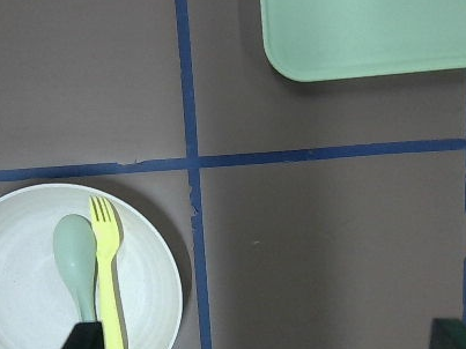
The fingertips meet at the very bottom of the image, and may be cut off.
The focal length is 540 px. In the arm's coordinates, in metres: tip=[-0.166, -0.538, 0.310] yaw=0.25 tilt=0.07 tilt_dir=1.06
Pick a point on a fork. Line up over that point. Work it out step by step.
Fork: at (105, 225)
Going straight down, the gripper lands at: (231, 192)
Offset right in the picture ≈ -0.106 m
Offset up in the picture ≈ -0.024 m
Picture right, in the arm's axes = (cos(yaw), sin(yaw)) = (cos(0.25), sin(0.25)) = (0.969, 0.247)
Picture up, in the arm's axes = (-sin(yaw), cos(yaw)) = (-0.247, 0.969)
Move = offset right * picture right + offset up * picture up = -0.106 * (0.969, 0.247) + (-0.024) * (-0.247, 0.969) = (-0.097, -0.049) m
Goal = tip + move = (-0.166, -0.538) + (-0.097, -0.049) = (-0.263, -0.587) m
Distance to move = sqrt((-0.097)^2 + (-0.049)^2) = 0.109 m
Already lined up (within 0.02 m)? 0.109 >= 0.02, so no
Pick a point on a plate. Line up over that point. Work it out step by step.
Plate: at (10, 306)
Going straight down, the gripper lands at: (231, 192)
Offset right in the picture ≈ -0.196 m
Offset up in the picture ≈ -0.097 m
Picture right, in the arm's axes = (cos(yaw), sin(yaw)) = (cos(0.25), sin(0.25)) = (0.969, 0.247)
Picture up, in the arm's axes = (-sin(yaw), cos(yaw)) = (-0.247, 0.969)
Move = offset right * picture right + offset up * picture up = -0.196 * (0.969, 0.247) + (-0.097) * (-0.247, 0.969) = (-0.166, -0.142) m
Goal = tip + move = (-0.166, -0.538) + (-0.166, -0.142) = (-0.332, -0.680) m
Distance to move = sqrt((-0.166)^2 + (-0.142)^2) = 0.218 m
Already lined up (within 0.02 m)? 0.218 >= 0.02, so no
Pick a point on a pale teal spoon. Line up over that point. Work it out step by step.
Pale teal spoon: at (74, 243)
Going straight down, the gripper lands at: (231, 192)
Offset right in the picture ≈ -0.134 m
Offset up in the picture ≈ -0.038 m
Picture right, in the arm's axes = (cos(yaw), sin(yaw)) = (cos(0.25), sin(0.25)) = (0.969, 0.247)
Picture up, in the arm's axes = (-sin(yaw), cos(yaw)) = (-0.247, 0.969)
Move = offset right * picture right + offset up * picture up = -0.134 * (0.969, 0.247) + (-0.038) * (-0.247, 0.969) = (-0.120, -0.070) m
Goal = tip + move = (-0.166, -0.538) + (-0.120, -0.070) = (-0.286, -0.608) m
Distance to move = sqrt((-0.120)^2 + (-0.070)^2) = 0.139 m
Already lined up (within 0.02 m)? 0.139 >= 0.02, so no
